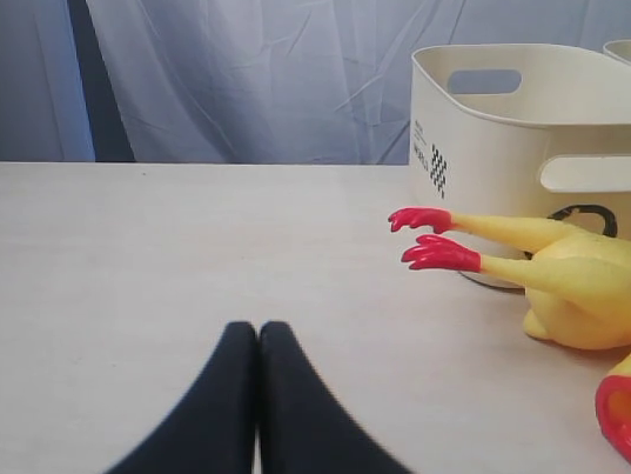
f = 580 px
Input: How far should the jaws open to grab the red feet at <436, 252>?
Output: 2.1 centimeters.
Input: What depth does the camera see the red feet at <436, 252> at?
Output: 35.4 centimeters.
